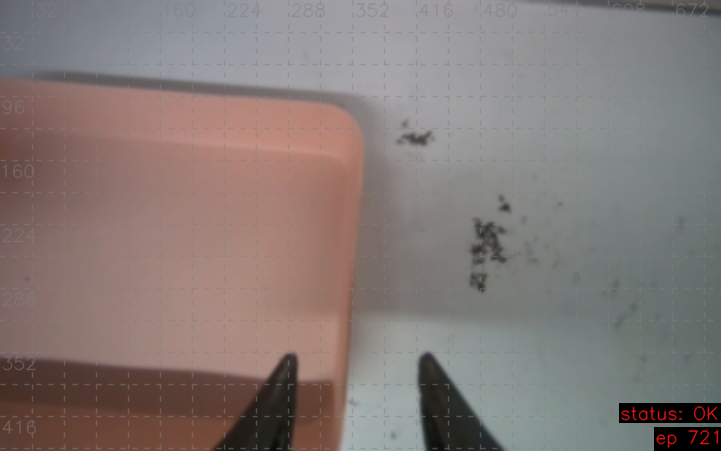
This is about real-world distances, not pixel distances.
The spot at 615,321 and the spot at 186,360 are 28 centimetres apart.
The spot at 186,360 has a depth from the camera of 15 centimetres.
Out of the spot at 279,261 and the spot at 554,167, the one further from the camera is the spot at 554,167.
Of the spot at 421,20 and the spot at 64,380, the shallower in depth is the spot at 64,380.
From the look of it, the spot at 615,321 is 17 centimetres from the camera.
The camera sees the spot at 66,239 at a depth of 17 centimetres.
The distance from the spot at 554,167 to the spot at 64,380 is 35 centimetres.
